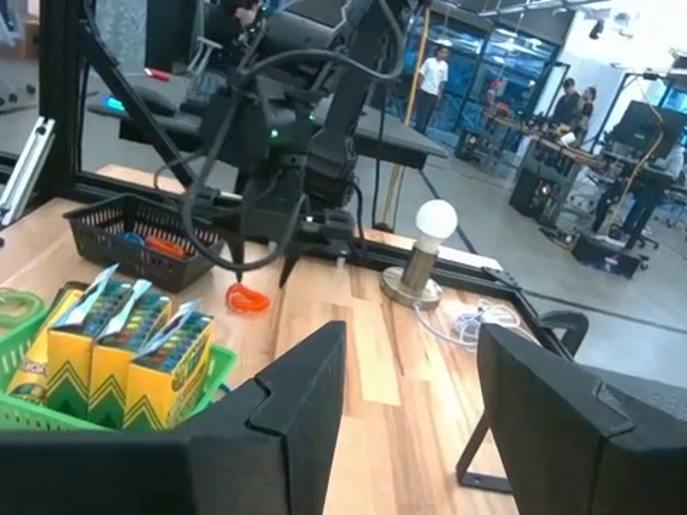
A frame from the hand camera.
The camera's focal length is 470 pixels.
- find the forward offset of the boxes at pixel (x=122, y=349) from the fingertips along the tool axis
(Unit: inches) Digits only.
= 6.2
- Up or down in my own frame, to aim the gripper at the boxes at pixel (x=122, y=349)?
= down
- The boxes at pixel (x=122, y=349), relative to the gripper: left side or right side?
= left
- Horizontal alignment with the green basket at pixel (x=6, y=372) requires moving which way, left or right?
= left
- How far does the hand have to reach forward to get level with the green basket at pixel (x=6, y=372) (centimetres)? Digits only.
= 18.3
